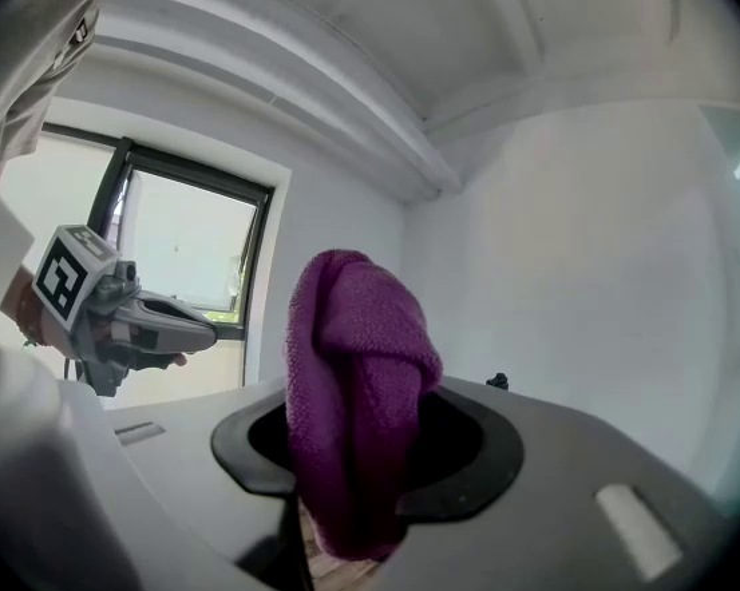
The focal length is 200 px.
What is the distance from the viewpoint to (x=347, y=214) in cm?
121.2

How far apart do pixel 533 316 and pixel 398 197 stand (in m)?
1.296

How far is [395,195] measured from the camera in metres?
1.520

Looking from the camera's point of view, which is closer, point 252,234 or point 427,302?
point 252,234

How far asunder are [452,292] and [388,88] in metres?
1.950

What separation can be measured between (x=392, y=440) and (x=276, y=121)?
132.5 cm

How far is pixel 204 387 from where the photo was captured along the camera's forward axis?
0.914 m

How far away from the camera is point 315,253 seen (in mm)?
1063

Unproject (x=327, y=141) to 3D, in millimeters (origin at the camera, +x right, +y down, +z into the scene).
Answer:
(-245, -886, 951)

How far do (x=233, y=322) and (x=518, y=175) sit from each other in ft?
6.468

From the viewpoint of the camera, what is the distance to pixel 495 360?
1.077 meters

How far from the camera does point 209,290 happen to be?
110.5cm

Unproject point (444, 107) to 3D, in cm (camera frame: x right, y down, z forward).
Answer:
(80.2, -192.2, 150.9)

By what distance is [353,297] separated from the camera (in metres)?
0.079

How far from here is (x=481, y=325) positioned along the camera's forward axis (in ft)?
3.817

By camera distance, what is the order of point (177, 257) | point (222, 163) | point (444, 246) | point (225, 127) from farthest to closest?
point (444, 246) → point (177, 257) → point (222, 163) → point (225, 127)

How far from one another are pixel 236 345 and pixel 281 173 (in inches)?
39.84

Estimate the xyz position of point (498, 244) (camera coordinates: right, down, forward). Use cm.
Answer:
(80.3, -30.6, 111.2)

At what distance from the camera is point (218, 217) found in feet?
3.345

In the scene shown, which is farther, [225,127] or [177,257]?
[177,257]

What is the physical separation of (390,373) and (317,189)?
119.6 cm

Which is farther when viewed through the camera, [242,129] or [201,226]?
[201,226]

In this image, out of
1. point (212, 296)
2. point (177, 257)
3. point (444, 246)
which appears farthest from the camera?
point (444, 246)
